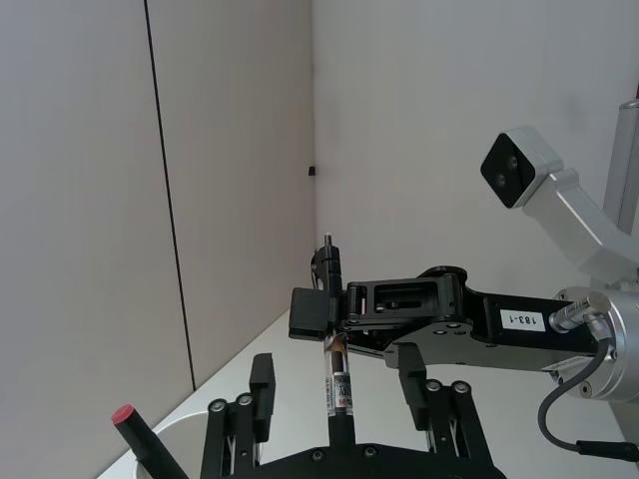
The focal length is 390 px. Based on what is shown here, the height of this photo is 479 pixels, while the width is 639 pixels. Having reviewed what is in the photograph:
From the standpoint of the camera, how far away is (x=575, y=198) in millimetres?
238

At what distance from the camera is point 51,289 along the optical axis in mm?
338

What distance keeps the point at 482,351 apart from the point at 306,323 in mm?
88

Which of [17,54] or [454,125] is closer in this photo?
[17,54]

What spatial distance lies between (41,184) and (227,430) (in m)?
0.30

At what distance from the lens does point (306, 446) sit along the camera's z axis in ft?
1.41

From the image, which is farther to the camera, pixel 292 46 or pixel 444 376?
pixel 292 46

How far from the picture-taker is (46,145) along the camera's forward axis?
1.069ft

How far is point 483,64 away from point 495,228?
28.6 cm

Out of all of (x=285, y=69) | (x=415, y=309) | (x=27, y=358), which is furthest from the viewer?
(x=285, y=69)

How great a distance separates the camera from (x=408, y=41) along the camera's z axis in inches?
27.17

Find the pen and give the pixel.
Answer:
(339, 383)

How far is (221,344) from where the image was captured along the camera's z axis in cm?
57.1

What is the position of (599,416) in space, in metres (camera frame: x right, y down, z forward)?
(0.358, 0.236, 0.502)

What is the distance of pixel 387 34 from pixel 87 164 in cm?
55.9

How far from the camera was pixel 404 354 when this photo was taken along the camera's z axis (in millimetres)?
155

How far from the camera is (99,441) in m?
0.39

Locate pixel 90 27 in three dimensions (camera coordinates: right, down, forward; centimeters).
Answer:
(-20.8, -18.6, 35.1)
